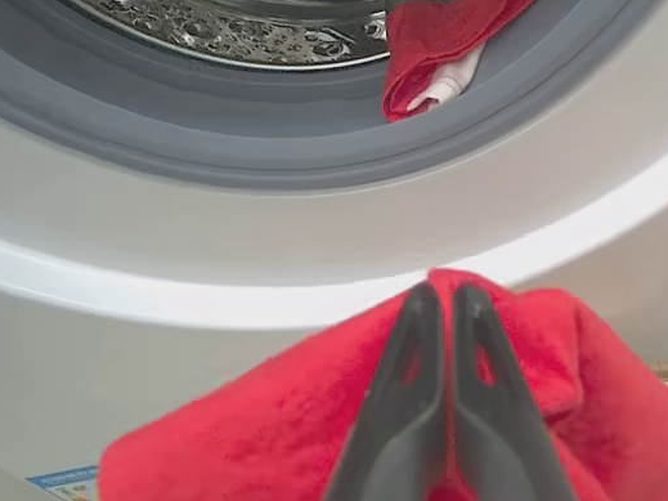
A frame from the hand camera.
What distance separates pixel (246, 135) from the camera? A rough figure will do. 29 cm
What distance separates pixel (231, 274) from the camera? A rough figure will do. 33 cm
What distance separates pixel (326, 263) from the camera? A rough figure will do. 33 cm
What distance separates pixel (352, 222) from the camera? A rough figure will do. 31 cm
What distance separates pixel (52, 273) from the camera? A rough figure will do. 33 cm
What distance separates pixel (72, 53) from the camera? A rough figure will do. 28 cm
